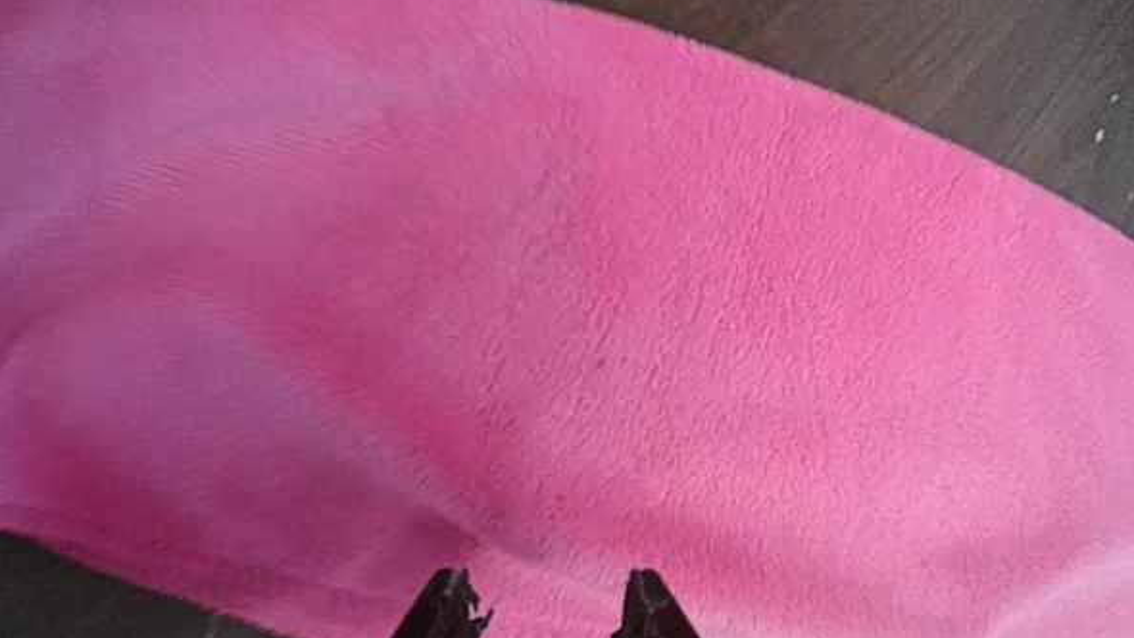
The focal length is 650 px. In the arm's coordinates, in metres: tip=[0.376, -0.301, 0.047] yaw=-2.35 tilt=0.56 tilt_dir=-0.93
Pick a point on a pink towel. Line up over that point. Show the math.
Pink towel: pixel (331, 283)
Spot straight below the gripper: (526, 533)
Gap right in the picture ≈ -0.044 m
Gap up in the picture ≈ 0.054 m
Picture right, in the arm's axes = (cos(yaw), sin(yaw)) = (cos(-2.35), sin(-2.35)) = (-0.703, -0.711)
Picture up, in the arm's axes = (-sin(yaw), cos(yaw)) = (0.711, -0.703)
Move = gap right × picture right + gap up × picture up = -0.044 × (-0.703, -0.711) + 0.054 × (0.711, -0.703) = (0.069, -0.007) m
New position = tip + move = (0.376, -0.301) + (0.069, -0.007) = (0.445, -0.308) m
Distance to move = √(0.069² + (-0.007)²) = 0.069 m
Lined up before moving (within 0.02 m)? 0.069 ≥ 0.02, so no
